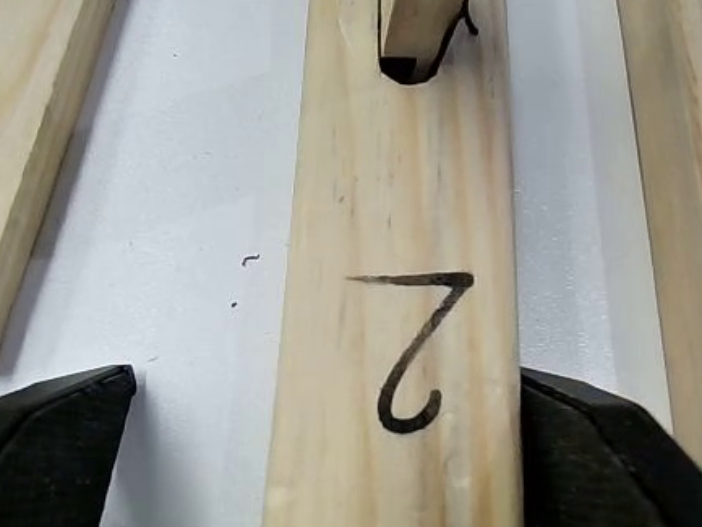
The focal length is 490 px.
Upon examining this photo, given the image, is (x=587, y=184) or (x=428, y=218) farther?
(x=587, y=184)

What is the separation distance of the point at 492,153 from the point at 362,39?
0.038m

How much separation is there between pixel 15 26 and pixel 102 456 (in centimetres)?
11.1

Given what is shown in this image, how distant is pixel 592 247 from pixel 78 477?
11.6 cm

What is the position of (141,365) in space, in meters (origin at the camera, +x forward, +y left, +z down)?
(0.102, 0.045, 0.022)

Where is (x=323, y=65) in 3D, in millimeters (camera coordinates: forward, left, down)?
(110, 6, -40)

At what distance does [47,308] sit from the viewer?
106 millimetres

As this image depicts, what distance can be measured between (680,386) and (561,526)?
4.7 cm

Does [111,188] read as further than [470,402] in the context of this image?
Yes

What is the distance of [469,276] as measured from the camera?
84 mm

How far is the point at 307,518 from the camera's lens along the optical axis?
2.72 inches

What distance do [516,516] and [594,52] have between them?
123mm

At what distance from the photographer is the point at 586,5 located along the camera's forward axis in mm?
149

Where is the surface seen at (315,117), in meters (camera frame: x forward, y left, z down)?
(0.099, 0.007, -0.027)

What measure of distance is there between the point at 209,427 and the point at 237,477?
0.012m

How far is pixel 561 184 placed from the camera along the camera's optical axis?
4.95 inches

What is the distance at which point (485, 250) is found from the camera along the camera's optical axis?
86 millimetres

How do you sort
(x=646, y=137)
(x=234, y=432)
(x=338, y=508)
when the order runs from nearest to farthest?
(x=338, y=508)
(x=234, y=432)
(x=646, y=137)

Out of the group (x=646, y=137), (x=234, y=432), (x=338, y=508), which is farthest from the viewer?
(x=646, y=137)

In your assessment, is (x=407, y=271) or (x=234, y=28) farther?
(x=234, y=28)

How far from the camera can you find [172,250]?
113 mm

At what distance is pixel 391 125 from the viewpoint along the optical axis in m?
0.096

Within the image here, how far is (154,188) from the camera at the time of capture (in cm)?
12.0
